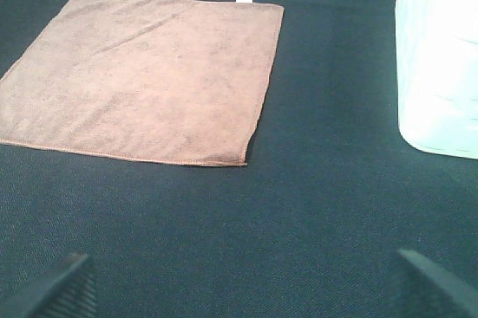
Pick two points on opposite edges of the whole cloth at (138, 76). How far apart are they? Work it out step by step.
True size ~ 33.5 cm
Edge pixels: (11, 66), (267, 88)
Apparent size = sqrt((267 - 11)**2 + (88 - 66)**2) = 257 px
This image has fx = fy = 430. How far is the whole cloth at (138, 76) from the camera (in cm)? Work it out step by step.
Depth = focal length * true size / apparent size = 430 * 33.5 / 257 = 56.1 cm
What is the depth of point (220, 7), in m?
0.659
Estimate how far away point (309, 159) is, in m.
0.470
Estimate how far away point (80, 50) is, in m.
0.592
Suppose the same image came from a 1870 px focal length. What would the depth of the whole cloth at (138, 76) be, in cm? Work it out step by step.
Depth = focal length * true size / apparent size = 1870 * 33.5 / 257 = 243.8 cm
